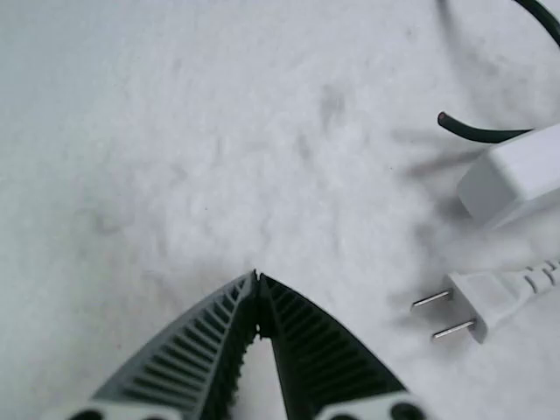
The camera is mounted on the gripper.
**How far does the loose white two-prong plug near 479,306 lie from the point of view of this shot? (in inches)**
4.7

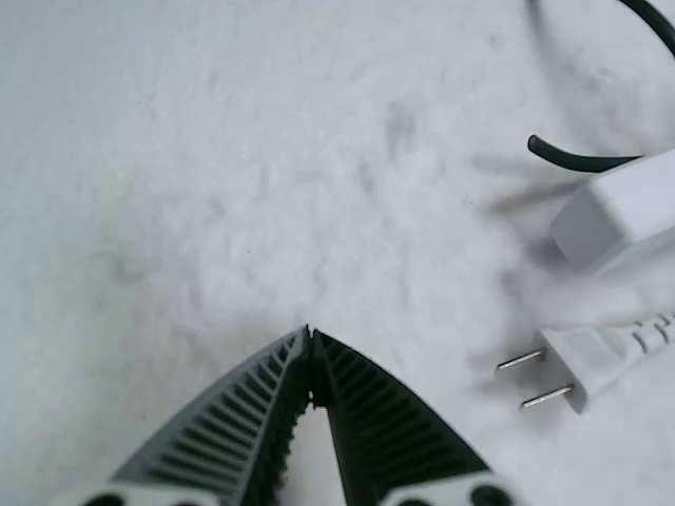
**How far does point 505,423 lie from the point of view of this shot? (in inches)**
5.0

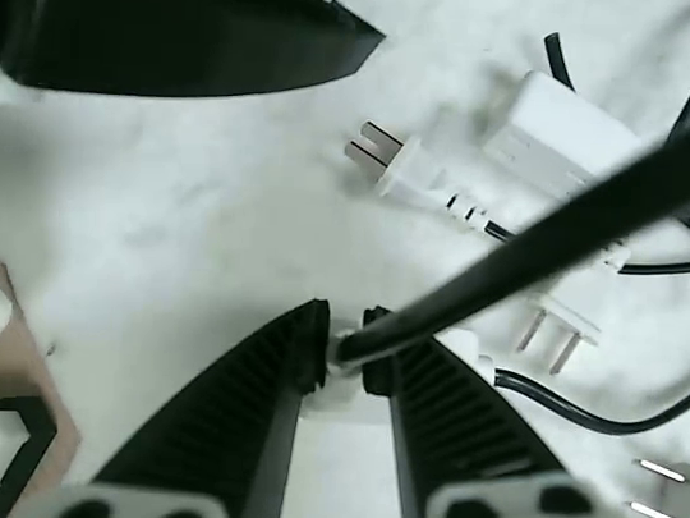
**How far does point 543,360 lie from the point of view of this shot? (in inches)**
7.3

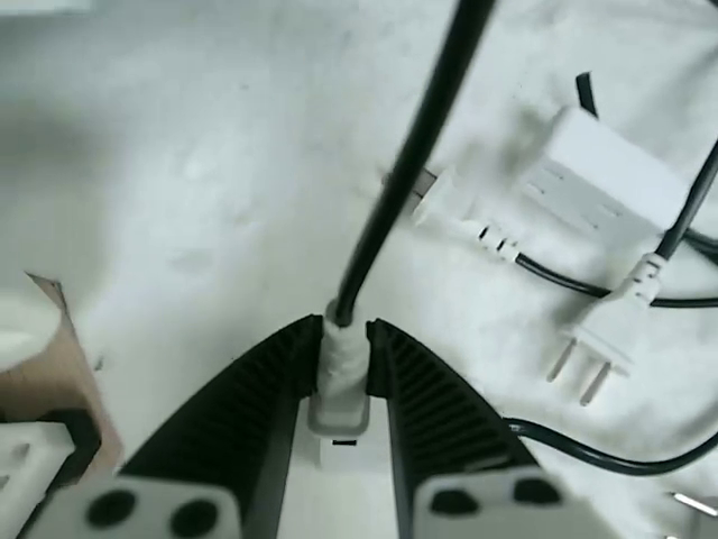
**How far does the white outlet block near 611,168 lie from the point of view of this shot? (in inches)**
6.2

